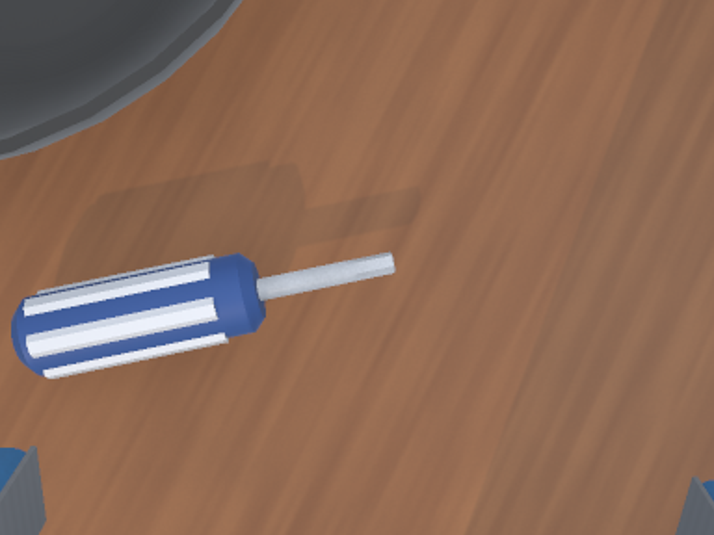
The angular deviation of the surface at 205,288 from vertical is 83 degrees.
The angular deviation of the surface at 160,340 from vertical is 38 degrees.
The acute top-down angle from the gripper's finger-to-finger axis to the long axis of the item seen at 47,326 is 15 degrees.
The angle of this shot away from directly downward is 10 degrees.
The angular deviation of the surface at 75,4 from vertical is 90 degrees.
